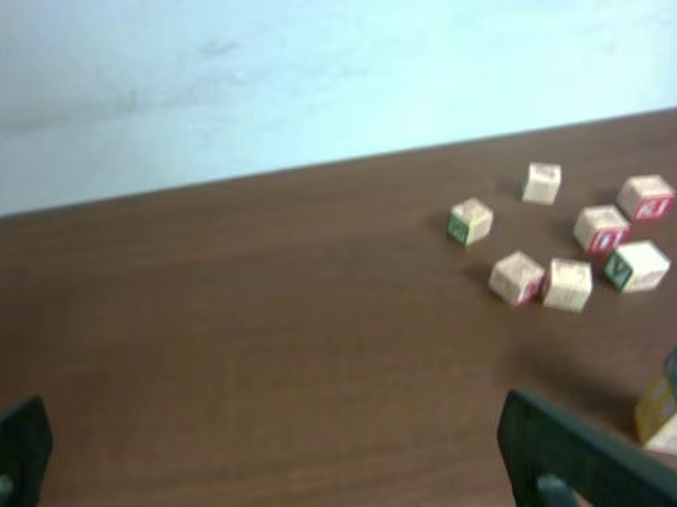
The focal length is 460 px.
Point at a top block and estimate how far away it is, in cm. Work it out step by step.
Location: (648, 195)
Edges: (644, 176), (647, 219)
Size in pixels = sqrt((647 - 644)**2 + (219 - 176)**2) = 43 px
True size ~ 4.5 cm
Distance from the camera = focal length * true size / size in pixels = 460 * 4.5 / 43 = 48.1 cm
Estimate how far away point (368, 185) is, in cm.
57.5
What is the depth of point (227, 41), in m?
0.497
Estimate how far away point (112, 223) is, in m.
0.595
